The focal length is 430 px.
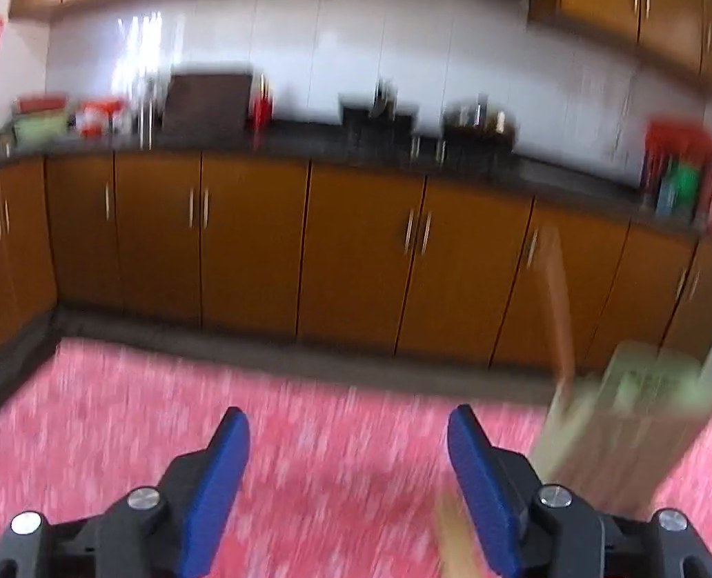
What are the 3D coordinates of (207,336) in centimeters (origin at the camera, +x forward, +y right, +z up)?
(166.9, -61.3, -19.1)

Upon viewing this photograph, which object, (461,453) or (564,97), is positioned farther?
(564,97)

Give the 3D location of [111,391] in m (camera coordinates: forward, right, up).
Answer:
(0.374, -0.251, -0.102)

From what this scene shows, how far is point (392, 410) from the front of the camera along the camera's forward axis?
0.421m

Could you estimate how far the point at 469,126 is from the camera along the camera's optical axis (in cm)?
145.9

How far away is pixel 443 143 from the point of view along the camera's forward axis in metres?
1.576

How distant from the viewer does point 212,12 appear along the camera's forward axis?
1.657 m

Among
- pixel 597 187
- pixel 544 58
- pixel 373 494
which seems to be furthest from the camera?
pixel 597 187

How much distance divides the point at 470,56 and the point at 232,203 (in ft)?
4.090

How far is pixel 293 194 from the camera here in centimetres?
140.4

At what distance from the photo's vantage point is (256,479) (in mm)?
314

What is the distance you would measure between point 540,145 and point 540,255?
72.1 cm

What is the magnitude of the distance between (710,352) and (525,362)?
3.446 feet

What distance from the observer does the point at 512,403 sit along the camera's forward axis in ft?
4.864

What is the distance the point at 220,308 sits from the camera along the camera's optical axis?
159.3 cm

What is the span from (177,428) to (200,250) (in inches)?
49.34

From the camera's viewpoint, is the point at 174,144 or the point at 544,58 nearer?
the point at 174,144

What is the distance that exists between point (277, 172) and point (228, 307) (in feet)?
1.840

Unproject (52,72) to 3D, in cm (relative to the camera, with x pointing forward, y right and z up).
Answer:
(176.0, -174.7, 129.4)

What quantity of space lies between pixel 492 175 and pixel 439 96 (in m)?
0.620

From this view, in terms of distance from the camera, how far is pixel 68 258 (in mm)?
1555

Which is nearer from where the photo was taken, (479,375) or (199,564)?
(199,564)

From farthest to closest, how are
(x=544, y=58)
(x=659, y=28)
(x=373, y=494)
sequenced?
(x=544, y=58) → (x=659, y=28) → (x=373, y=494)
